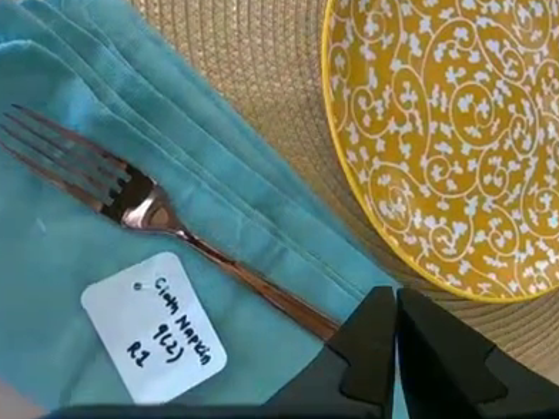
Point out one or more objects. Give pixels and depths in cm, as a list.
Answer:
- white handwritten label (154,328): 18.1 cm

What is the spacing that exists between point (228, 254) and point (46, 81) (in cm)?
8.6

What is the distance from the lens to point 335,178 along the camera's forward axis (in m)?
0.215

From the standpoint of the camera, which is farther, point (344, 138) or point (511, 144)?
point (511, 144)

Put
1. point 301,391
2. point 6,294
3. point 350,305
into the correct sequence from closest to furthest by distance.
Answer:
1. point 301,391
2. point 6,294
3. point 350,305

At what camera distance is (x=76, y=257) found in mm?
174

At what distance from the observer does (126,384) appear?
6.96 inches

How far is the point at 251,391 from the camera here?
0.193 meters

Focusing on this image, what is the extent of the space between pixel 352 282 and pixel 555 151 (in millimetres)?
154

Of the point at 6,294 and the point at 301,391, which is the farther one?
the point at 6,294

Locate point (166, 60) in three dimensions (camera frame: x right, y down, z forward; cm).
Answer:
(-4.1, -5.6, 18.3)

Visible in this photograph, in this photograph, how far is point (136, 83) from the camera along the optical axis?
17.5 cm

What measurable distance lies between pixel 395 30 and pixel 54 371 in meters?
0.201

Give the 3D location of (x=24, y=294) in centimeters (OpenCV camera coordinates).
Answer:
(-8.4, 2.9, 16.8)

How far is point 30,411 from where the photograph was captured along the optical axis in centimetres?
16.9

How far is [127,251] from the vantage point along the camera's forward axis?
179 millimetres

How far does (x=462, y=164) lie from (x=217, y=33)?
0.133 meters

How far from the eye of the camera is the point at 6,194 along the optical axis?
16.8cm
